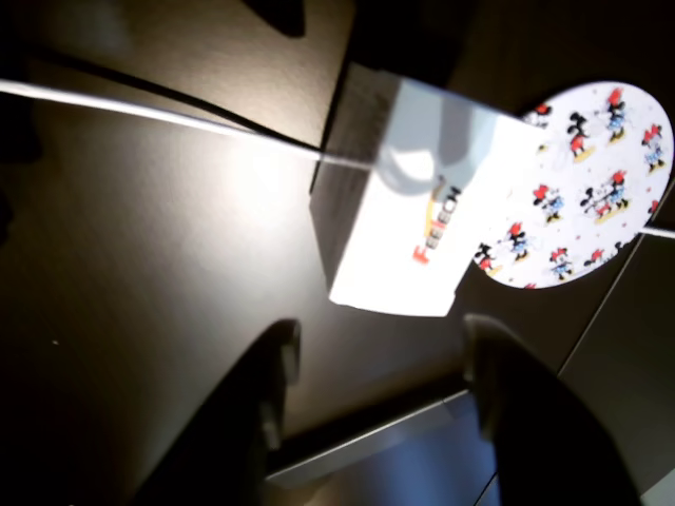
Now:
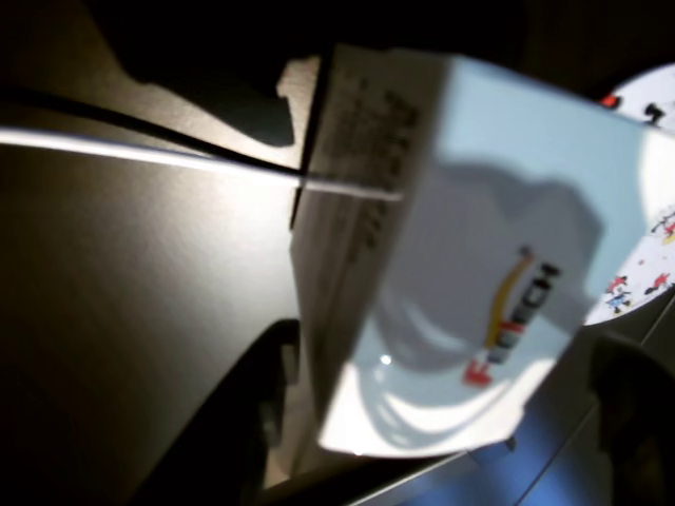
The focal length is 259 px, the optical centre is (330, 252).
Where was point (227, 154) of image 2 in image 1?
[269, 132]
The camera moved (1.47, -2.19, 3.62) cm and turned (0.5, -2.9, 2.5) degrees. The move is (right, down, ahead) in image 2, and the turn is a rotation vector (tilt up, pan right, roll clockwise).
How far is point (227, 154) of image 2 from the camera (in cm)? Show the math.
Same point in image 1: (269, 132)
Lens distortion: small
Without the rotation = (269, 132) rotated by (-0.5, 2.9, -2.5) degrees = (278, 138)
Shift in x = 278 - 227 = 51 px
Pixels from centre = 278 - 330 = -52 px
Depth = (focal length × move right - pixels from centre × move ahead) / shift = (259 × 1.47 - (-52) × 3.62) / 51 = (380.73 - (-188.24)) / 51 = 568.97 / 51 = 11.2 cm
